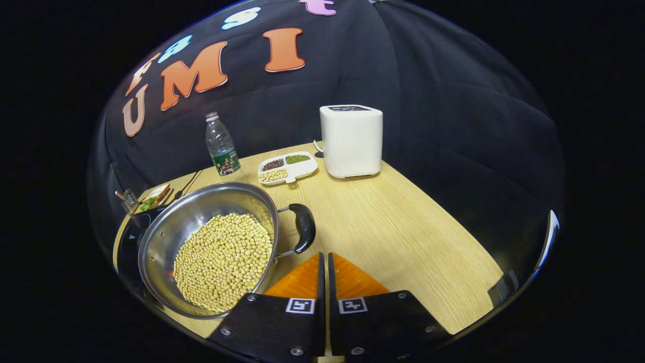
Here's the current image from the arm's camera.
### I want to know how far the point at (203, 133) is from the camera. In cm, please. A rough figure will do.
~48 cm.

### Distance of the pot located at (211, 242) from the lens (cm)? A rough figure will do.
~20 cm.

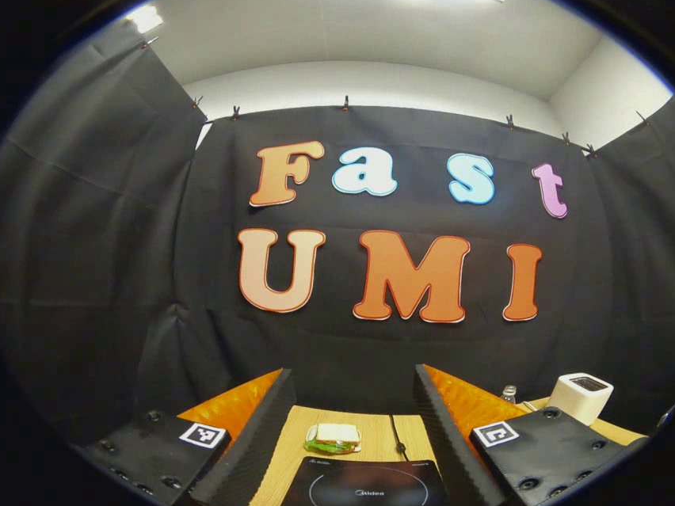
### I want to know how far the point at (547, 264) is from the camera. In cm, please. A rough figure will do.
~66 cm.

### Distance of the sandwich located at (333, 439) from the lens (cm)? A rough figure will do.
~46 cm.

